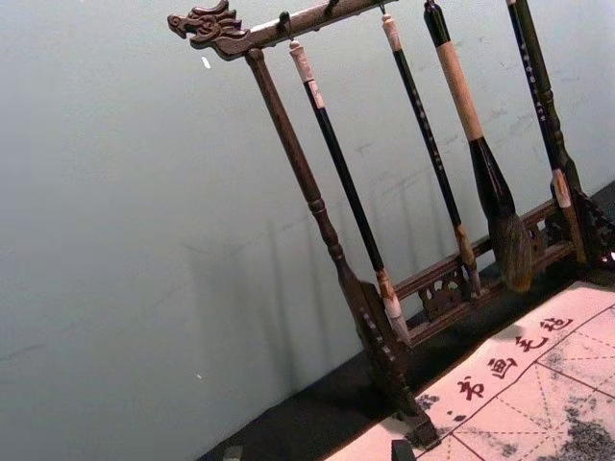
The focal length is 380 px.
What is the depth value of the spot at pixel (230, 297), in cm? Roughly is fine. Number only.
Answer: 39
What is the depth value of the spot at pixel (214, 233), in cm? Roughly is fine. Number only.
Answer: 37
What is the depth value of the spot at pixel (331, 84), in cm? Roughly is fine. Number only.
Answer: 38
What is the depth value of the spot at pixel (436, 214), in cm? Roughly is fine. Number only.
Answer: 45
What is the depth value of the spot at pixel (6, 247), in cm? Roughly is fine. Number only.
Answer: 32
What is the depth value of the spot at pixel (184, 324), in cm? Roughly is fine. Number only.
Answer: 38
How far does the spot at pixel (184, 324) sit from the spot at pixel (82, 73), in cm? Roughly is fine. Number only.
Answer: 25
